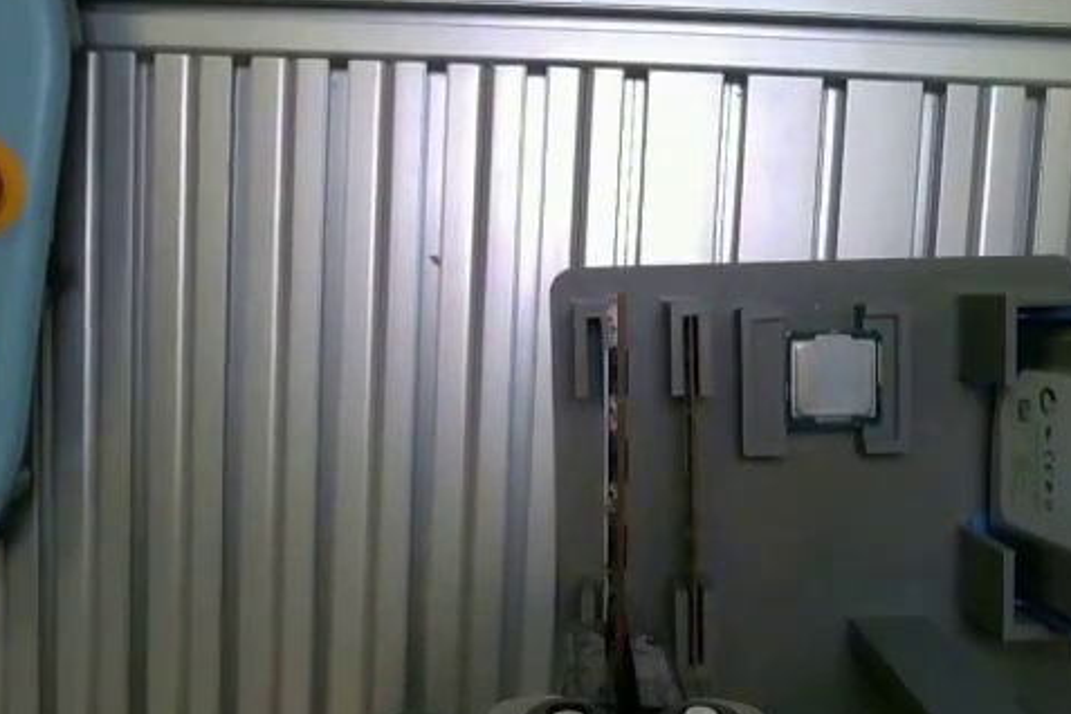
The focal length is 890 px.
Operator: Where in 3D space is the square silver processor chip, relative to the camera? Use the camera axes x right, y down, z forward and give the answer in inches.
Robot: (4.2, -0.1, 13.2)
